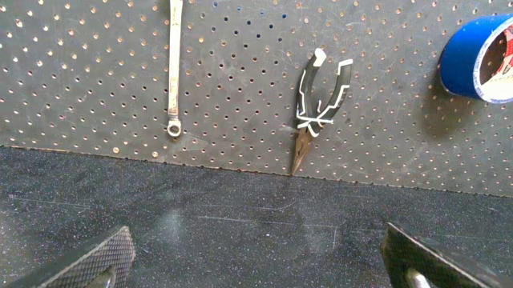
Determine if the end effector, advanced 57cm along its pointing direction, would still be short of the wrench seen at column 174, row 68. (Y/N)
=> N.
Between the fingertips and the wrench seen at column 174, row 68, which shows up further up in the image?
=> The wrench seen at column 174, row 68.
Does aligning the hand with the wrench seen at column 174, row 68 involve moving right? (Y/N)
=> N.
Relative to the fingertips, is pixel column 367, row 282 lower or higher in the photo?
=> Lower.
